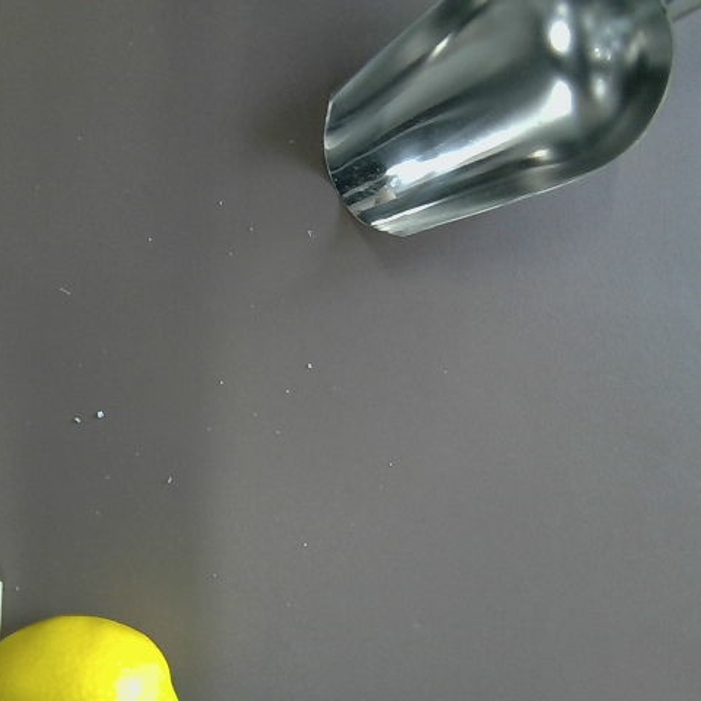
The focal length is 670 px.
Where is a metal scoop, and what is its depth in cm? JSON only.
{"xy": [498, 110], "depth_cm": 29.5}
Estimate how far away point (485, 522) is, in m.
0.332
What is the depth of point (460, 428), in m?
0.330
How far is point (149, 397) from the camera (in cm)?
32.7
